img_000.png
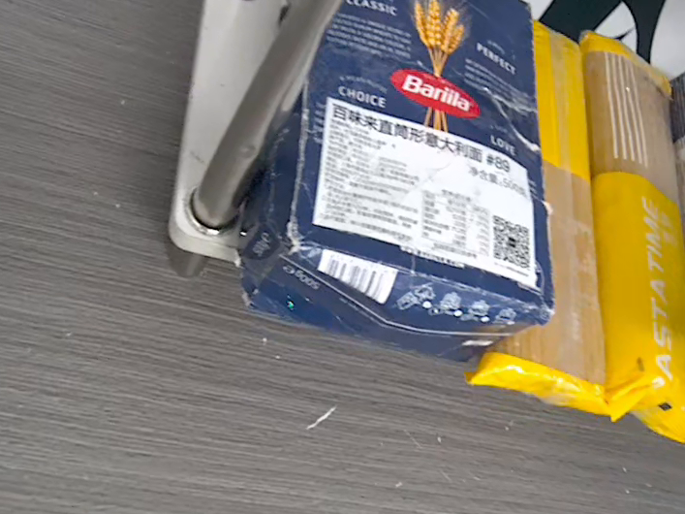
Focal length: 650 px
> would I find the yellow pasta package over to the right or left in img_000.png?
Right.
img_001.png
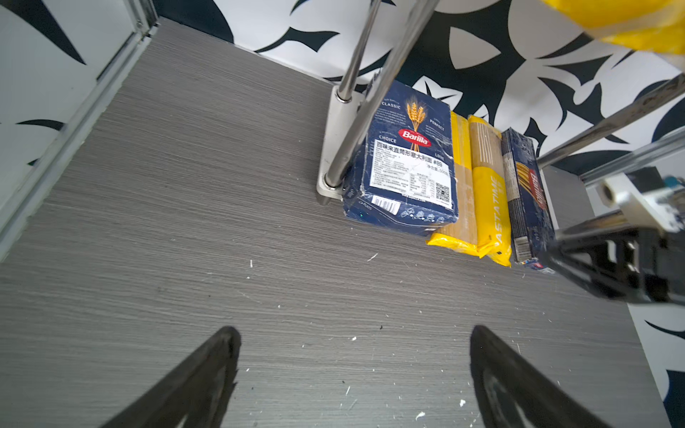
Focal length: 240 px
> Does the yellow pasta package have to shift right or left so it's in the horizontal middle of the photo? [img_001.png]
Left.
